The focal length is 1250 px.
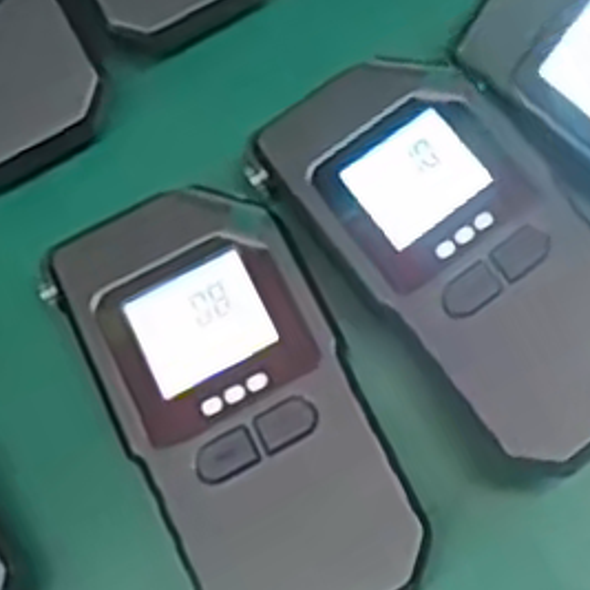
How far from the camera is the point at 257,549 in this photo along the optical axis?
0.996 feet

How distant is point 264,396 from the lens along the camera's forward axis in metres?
0.312

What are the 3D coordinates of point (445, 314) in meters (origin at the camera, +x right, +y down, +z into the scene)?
(0.037, 0.005, 0.309)

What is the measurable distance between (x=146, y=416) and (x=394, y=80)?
0.349 ft

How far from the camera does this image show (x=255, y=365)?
31.5cm

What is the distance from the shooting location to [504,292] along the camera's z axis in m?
0.308

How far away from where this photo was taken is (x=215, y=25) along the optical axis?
35.1cm

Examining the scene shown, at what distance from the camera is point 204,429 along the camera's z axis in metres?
0.313

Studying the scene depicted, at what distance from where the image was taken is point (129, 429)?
0.316 metres

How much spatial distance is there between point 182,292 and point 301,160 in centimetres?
4.5

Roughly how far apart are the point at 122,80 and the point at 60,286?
7.3 cm

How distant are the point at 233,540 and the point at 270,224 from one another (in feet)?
0.254

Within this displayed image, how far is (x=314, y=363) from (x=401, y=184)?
0.051 m

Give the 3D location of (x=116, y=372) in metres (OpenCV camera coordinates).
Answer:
(-0.044, 0.018, 0.322)

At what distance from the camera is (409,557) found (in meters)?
0.296

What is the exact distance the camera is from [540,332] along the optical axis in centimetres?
30.4

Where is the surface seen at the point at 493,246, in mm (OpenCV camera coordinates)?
(50, -12, 312)

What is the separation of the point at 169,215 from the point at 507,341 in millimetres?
93
